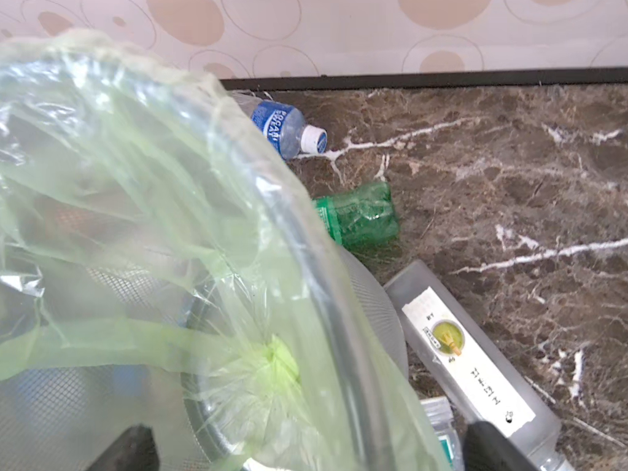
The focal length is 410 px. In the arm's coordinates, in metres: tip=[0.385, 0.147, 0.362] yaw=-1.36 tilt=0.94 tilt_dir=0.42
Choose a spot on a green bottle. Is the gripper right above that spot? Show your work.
Green bottle: pixel (357, 212)
Where the gripper would land: (407, 424)
Gap right in the image: about -0.027 m
Gap up in the image: about 0.187 m
Image right, in the arm's axes = (cos(yaw), sin(yaw)) = (cos(-1.36), sin(-1.36)) = (0.209, -0.978)
Image up, in the arm's axes = (-sin(yaw), cos(yaw)) = (0.978, 0.209)
Move = gap right * image right + gap up * image up = -0.027 * (0.209, -0.978) + 0.187 * (0.978, 0.209) = (0.177, 0.065) m
New position = tip + move = (0.385, 0.147) + (0.177, 0.065) = (0.562, 0.212) m
Length of the move = sqrt(0.177^2 + 0.065^2) = 0.189 m
Lined up (within 0.02 m)? 0.189 >= 0.02, so no
